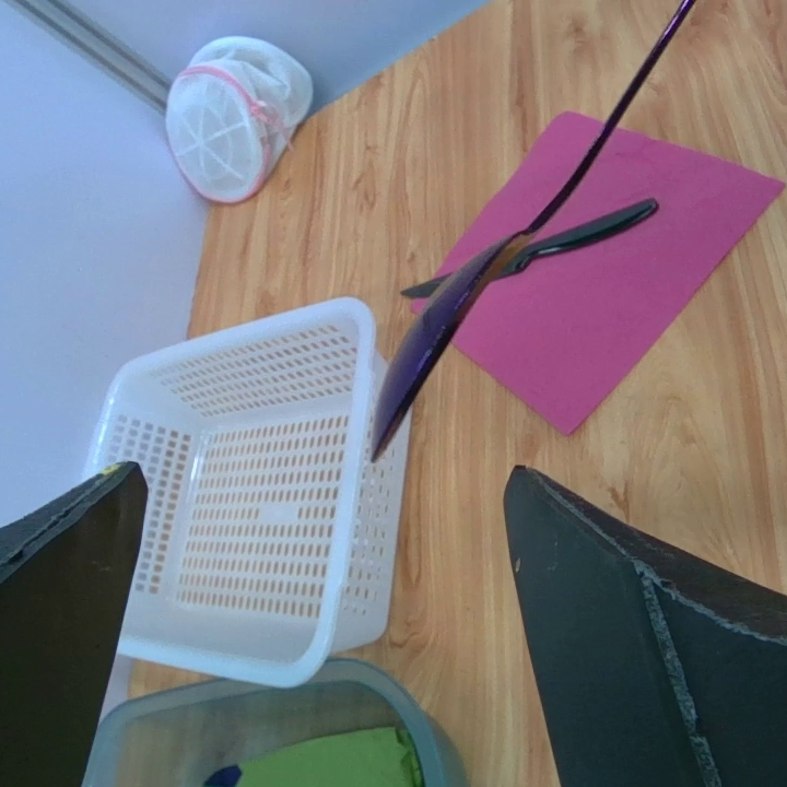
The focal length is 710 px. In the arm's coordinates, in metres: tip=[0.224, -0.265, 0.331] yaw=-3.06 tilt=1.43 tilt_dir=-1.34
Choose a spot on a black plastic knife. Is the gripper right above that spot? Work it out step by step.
Black plastic knife: pixel (605, 222)
Where the gripper would land: (780, 659)
Offset right in the image ≈ -0.032 m
Offset up in the image ≈ 0.297 m
Image right, in the arm's axes = (cos(yaw), sin(yaw)) = (cos(-3.06), sin(-3.06)) = (-0.997, -0.082)
Image up, in the arm's axes = (-sin(yaw), cos(yaw)) = (0.082, -0.997)
Move = offset right × image right + offset up × image up = -0.032 × (-0.997, -0.082) + 0.297 × (0.082, -0.997) = (0.056, -0.293) m
Goal = tip + move = (0.224, -0.265) + (0.056, -0.293) = (0.280, -0.558) m
Length of the move = √(0.056² + (-0.293)²) = 0.298 m
Lined up (within 0.02 m)? 0.298 ≥ 0.02, so no
